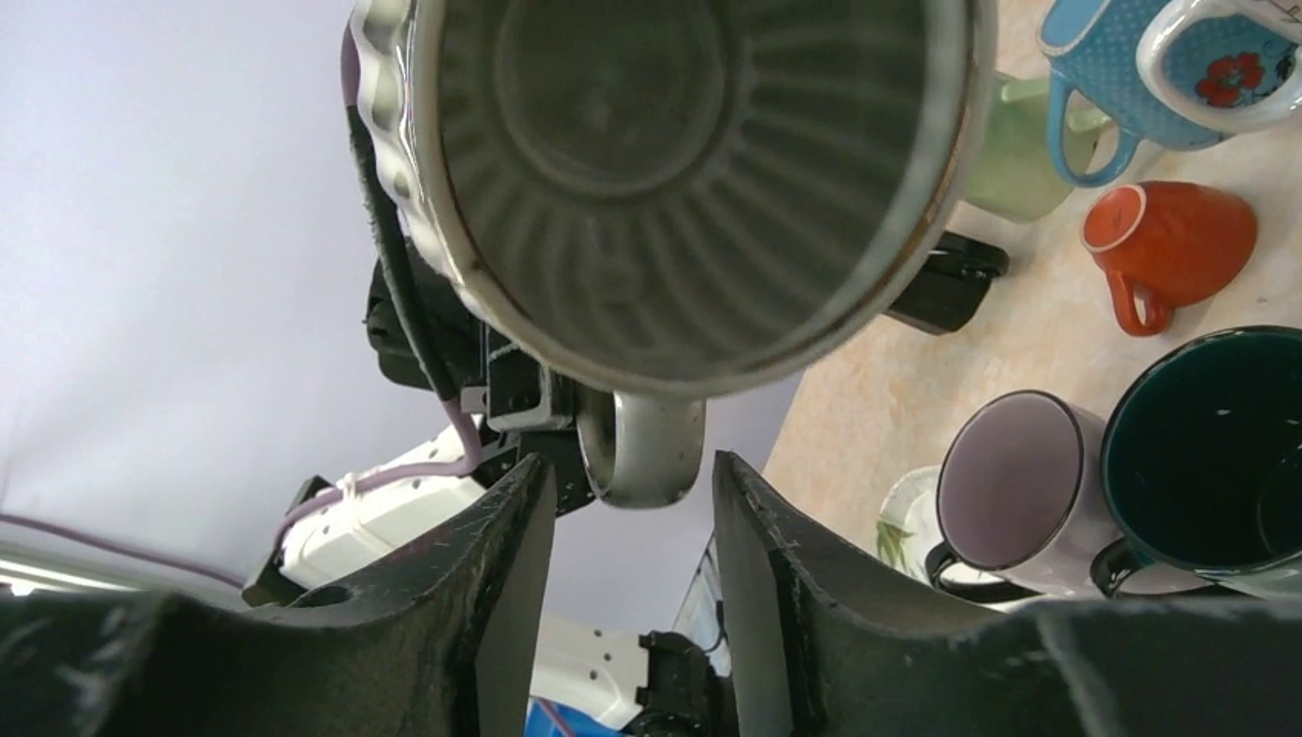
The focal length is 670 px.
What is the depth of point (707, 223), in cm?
12.3
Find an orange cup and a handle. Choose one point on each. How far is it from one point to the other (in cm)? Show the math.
Orange cup: at (1169, 231), depth ≈ 32.8 cm
Handle: at (1146, 326), depth ≈ 35.2 cm
Gap in the image plane ≈ 4.6 cm
Depth gap = 35.2 - 32.8 = 2.4 cm
Distance = sqrt(gap in the image plane^2 + depth gap^2) = sqrt(4.6^2 + 2.4^2) = 5.2 cm
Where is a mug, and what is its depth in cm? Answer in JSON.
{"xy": [1222, 92], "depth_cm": 33.5}
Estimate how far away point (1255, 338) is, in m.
0.23
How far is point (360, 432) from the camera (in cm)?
78.1
